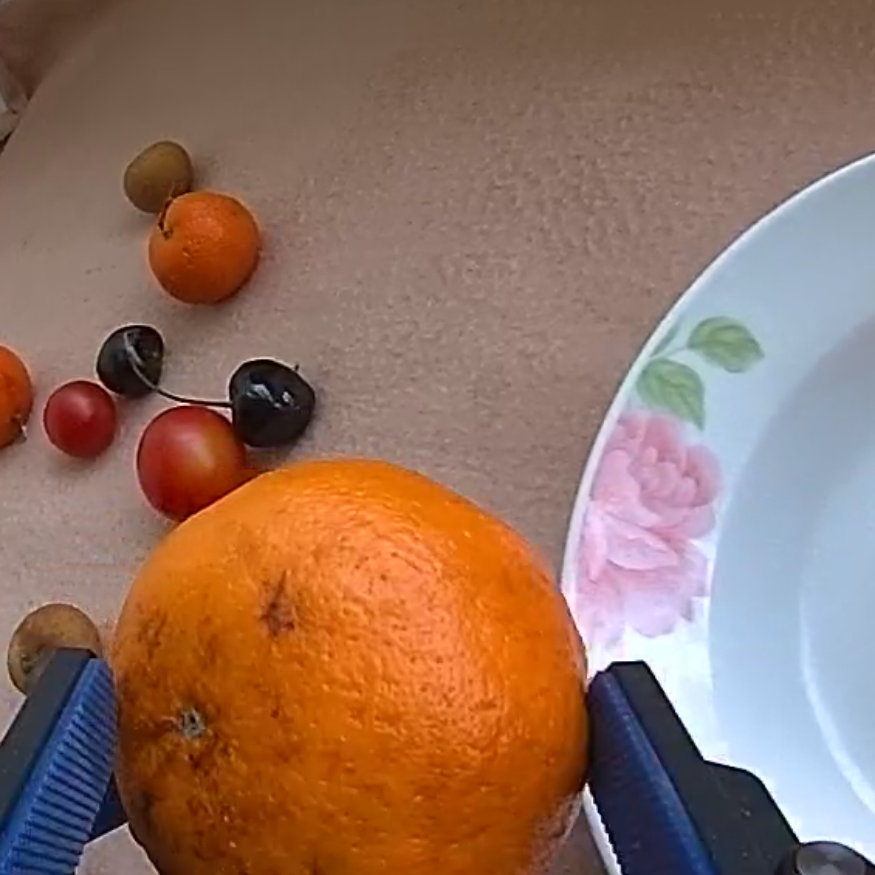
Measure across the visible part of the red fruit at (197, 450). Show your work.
Real span ≈ 3.1 cm
Endpoints: (139, 483), (234, 431)
Span in the image = sqrt((234 - 139)^2 + (483 - 431)^2) = 108 px
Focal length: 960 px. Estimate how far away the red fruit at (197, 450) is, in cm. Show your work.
Depth = focal length * real span / span in the image = 960 * 3.1 / 108 = 27.6 cm
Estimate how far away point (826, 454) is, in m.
0.168
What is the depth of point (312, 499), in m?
0.117
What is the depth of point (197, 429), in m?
0.261
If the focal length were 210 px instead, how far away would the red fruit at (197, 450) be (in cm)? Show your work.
Depth = focal length * real span / span in the image = 210 * 3.1 / 108 = 6.0 cm
